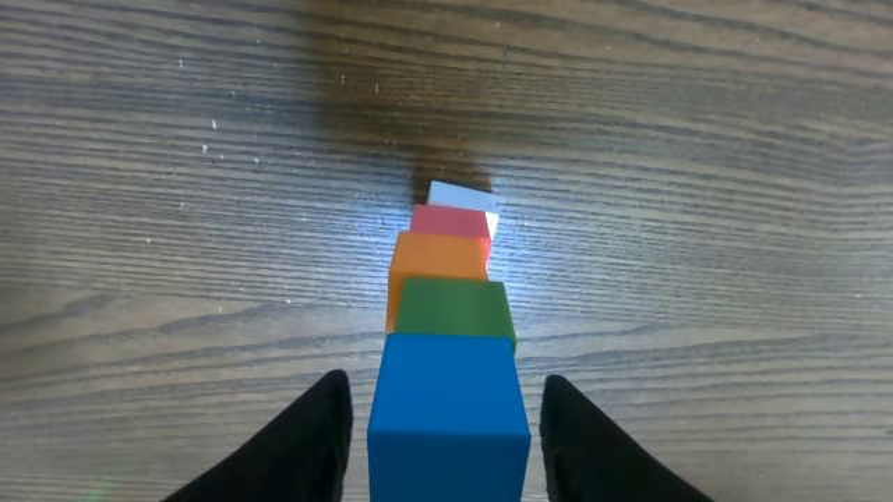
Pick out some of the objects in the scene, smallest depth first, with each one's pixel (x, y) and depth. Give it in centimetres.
- green block: [431, 306], 10.1 cm
- orange block: [415, 254], 12.3 cm
- red block: [430, 219], 14.9 cm
- light blue block: [440, 193], 18.1 cm

